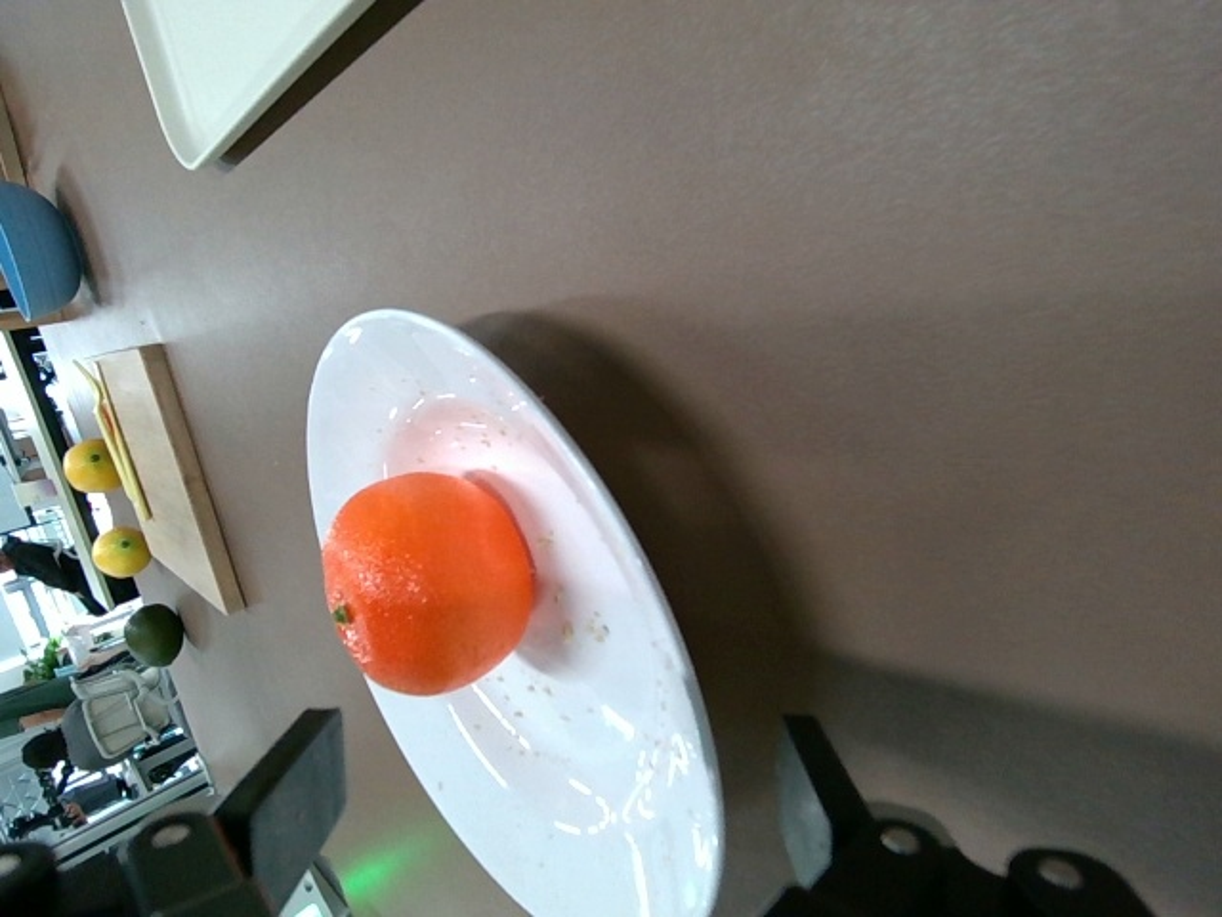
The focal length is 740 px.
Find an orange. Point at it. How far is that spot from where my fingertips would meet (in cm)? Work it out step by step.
Where the fingertips would meet: at (567, 731), depth ≈ 16.4 cm
Orange: at (428, 579), depth ≈ 22.5 cm
Ahead = object depth − fingertip depth = 22.5 − 16.4 = 6.1 cm
Right of the fingertips ≈ -4.6 cm
Down from the fingertips ≈ -2.4 cm
Straight-line distance = √(ahead² + right² + down²) = √(6.1² + (-4.6)² + (-2.4)²) = 8.0 cm
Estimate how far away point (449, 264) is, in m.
0.252
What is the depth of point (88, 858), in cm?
10.6
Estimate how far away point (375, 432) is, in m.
0.277
